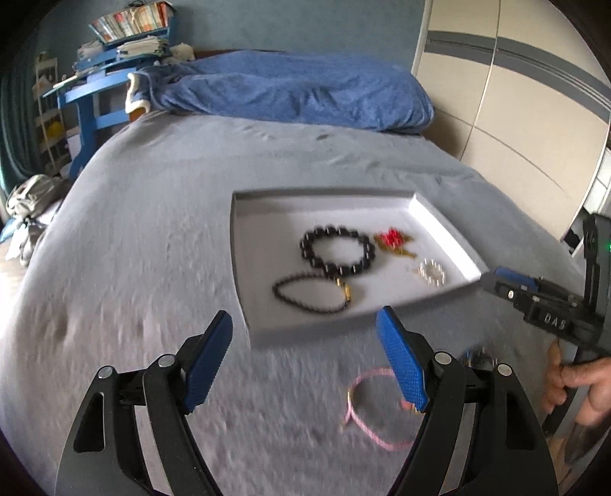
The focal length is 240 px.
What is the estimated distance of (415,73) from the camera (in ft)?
4.777

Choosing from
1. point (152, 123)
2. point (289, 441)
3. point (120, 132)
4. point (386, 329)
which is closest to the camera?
point (386, 329)

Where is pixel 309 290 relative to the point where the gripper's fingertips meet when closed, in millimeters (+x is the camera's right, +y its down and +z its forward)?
(4, 1, 93)

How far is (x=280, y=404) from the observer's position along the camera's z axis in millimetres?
144

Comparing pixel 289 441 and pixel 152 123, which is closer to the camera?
pixel 289 441

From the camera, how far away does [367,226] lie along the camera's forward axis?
318mm

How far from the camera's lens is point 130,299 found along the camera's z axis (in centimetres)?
18.1

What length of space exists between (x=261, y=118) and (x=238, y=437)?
96.4 cm

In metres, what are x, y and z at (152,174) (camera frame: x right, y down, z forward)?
(-0.291, -0.149, 0.363)

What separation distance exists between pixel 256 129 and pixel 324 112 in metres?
0.379

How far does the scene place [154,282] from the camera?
0.662 ft

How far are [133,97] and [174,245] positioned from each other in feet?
2.825

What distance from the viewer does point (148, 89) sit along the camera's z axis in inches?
23.55

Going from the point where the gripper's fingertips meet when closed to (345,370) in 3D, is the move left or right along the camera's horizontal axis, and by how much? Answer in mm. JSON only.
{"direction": "right", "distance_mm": 32}

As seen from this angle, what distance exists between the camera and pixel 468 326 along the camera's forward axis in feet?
0.693

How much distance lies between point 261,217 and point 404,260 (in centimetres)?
19.0

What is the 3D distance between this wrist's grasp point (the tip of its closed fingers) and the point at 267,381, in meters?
0.072

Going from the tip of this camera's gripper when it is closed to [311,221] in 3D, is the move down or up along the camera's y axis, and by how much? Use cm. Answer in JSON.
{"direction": "up", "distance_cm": 7.5}

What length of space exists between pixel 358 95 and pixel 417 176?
1.964 ft

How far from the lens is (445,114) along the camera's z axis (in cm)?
130.6

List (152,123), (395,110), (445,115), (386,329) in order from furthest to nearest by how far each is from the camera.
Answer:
(445,115)
(395,110)
(152,123)
(386,329)

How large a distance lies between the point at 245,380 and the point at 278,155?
0.447 m

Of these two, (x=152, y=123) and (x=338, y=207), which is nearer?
(x=338, y=207)

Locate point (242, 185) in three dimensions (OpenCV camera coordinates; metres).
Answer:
(-0.104, -0.109, 0.365)

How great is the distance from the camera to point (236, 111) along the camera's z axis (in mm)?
781

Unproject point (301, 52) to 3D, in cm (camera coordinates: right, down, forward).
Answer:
(-3.3, -143.7, 123.6)
